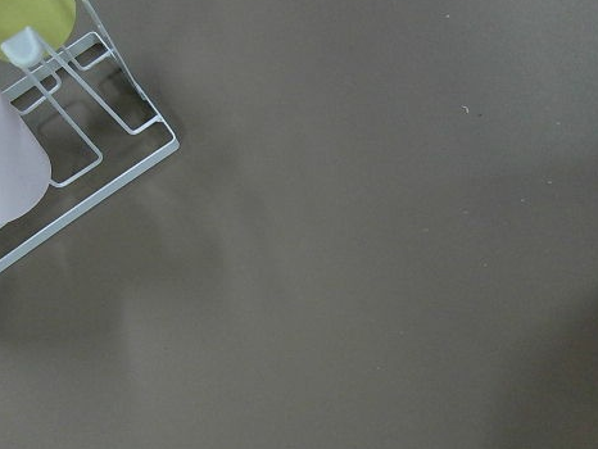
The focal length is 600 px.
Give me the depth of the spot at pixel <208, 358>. Maybe 16.8 in.
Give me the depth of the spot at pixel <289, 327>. Maybe 17.0 in.
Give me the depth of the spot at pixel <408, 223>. Maybe 17.9 in.
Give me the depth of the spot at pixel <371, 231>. Maybe 17.8 in.
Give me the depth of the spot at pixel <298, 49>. Maybe 20.0 in.
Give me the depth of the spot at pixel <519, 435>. Maybe 15.9 in.
